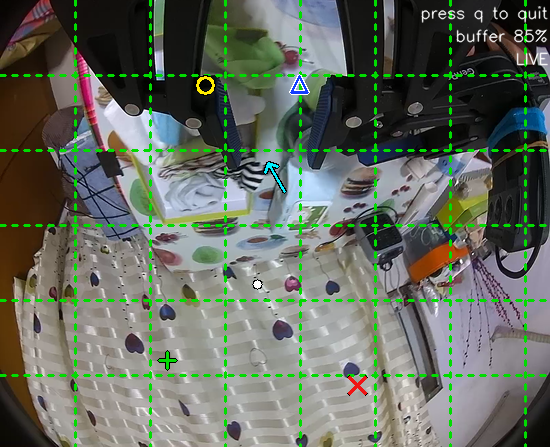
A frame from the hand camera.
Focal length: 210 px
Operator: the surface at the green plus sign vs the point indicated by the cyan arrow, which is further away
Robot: the surface at the green plus sign
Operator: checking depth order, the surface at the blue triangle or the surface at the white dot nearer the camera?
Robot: the surface at the blue triangle
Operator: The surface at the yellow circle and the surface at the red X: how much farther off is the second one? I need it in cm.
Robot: 37.2 cm
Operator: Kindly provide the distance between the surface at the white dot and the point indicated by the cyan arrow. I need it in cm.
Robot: 43.3 cm
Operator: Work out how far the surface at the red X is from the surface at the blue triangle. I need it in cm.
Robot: 71.8 cm
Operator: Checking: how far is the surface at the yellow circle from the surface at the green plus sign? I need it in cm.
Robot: 60.0 cm
